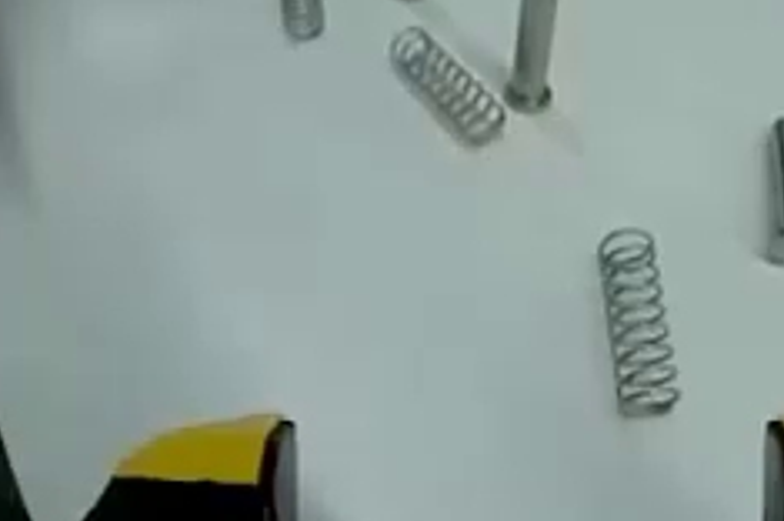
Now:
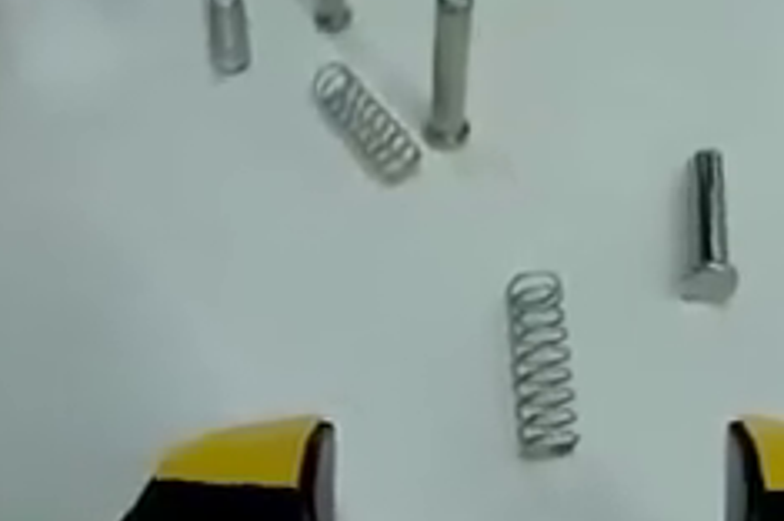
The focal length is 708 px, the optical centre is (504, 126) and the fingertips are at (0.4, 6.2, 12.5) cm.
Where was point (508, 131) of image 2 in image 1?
[590, 98]
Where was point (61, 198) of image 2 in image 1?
[129, 157]
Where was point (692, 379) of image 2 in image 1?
[779, 347]
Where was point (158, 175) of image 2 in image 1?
[232, 136]
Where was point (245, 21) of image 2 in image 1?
out of view
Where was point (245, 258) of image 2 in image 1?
[325, 219]
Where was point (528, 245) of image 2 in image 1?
[617, 206]
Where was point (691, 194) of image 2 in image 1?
[774, 158]
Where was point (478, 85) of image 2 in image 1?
[557, 52]
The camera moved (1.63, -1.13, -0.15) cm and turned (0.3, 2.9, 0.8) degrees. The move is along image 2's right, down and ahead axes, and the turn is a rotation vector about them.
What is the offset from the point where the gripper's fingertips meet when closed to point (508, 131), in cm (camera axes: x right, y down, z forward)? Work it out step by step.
Same point in image 1: (590, 98)
Lens distortion: small
Without the rotation = (590, 98) rotated by (-0.3, -2.9, -0.8) degrees = (553, 101)
Shift in x = 553 - 508 = 45 px
Pixels from centre = 553 - 504 = 49 px
Depth = (focal length * move right - pixels from centre * move ahead) / shift = (708 * 1.63 - 49 * (-0.15)) / 45 = (1154.04 - (-7.35)) / 45 = 1161.39 / 45 = 25.8 cm
Right of the camera = (x - centre x) * depth / focal length = (508 - 504) * 25.8 / 708 = 0.1 cm
Down from the camera = (y - centre y) * depth / focal length = (131 - 126) * 25.8 / 708 = 0.2 cm
Offset = (right, down, depth) - fingertips = (0.1, 0.2, 25.8) - (0.4, 6.2, 12.5) = (-0.3, -6.0, 13.3) cm
Is that point where the fingertips would close? no
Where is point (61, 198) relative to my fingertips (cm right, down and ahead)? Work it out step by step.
Same point in image 1: (129, 157)
Lens distortion: too large to triangulate
Depth by eye ≈ 21.1 cm
Right of the camera ≈ -15.4 cm
Down from the camera ≈ 2.5 cm
Offset = (right, down, depth) - fingertips = (-15.4, 2.5, 21.1) - (0.4, 6.2, 12.5) = (-15.8, -3.7, 8.6) cm
Is that point where the fingertips would close? no
